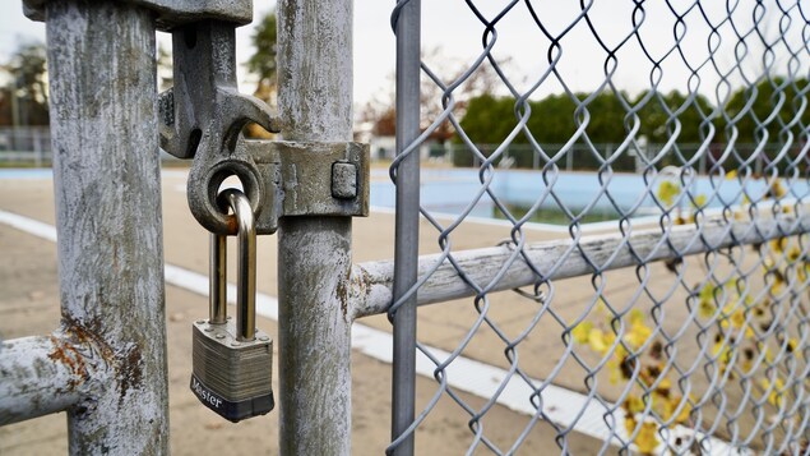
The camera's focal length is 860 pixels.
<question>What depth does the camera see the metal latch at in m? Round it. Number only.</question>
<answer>0.43</answer>
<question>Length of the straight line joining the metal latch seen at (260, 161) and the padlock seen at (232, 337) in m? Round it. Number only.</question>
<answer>0.09</answer>
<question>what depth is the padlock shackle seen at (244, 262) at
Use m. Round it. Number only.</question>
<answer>0.41</answer>
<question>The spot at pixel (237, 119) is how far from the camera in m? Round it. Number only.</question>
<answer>0.40</answer>
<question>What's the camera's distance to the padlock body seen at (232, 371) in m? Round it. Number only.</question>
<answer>0.41</answer>
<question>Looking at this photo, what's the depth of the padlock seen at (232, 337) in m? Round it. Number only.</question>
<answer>0.42</answer>
